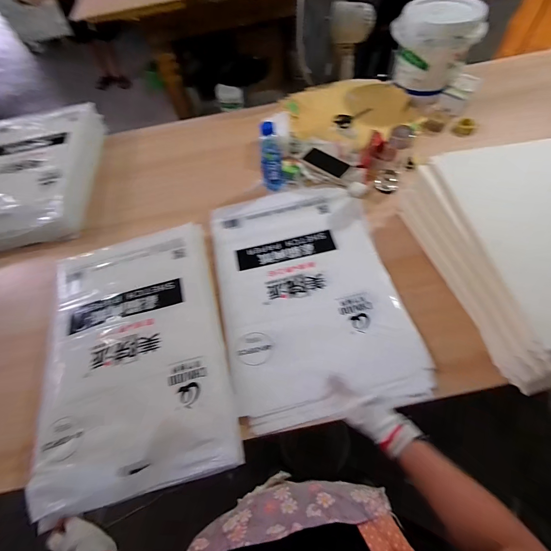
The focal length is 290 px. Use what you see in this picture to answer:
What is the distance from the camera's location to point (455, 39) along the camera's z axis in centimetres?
93.8

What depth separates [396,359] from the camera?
64.1cm

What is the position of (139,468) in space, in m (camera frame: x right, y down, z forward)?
(-0.260, 0.369, 0.562)

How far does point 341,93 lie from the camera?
1122mm

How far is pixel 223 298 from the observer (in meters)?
0.74

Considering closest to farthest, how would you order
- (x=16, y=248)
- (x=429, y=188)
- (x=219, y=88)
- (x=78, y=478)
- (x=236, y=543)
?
(x=236, y=543) < (x=78, y=478) < (x=429, y=188) < (x=16, y=248) < (x=219, y=88)

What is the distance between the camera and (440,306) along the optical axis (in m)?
0.66

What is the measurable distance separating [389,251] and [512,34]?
191.4 cm

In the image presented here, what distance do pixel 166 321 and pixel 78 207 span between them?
0.56 metres

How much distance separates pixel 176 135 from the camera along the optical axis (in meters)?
1.10

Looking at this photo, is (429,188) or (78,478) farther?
(429,188)

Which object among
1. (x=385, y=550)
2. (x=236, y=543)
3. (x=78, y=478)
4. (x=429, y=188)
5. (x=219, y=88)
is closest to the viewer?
(x=385, y=550)

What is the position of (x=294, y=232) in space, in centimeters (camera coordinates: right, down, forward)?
(5.4, -12.5, 84.5)

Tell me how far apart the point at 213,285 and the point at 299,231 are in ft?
0.95

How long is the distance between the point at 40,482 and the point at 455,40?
1.57 meters

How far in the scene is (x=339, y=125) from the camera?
3.429 feet

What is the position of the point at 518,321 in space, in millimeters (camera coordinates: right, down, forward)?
(446, 85, 540)

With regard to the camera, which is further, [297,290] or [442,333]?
[297,290]

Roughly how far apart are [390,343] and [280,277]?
1.014 feet

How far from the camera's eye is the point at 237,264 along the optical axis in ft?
2.62

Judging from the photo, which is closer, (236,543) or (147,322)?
(236,543)

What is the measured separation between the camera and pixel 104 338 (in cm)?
65.9

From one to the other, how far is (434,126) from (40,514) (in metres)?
1.44
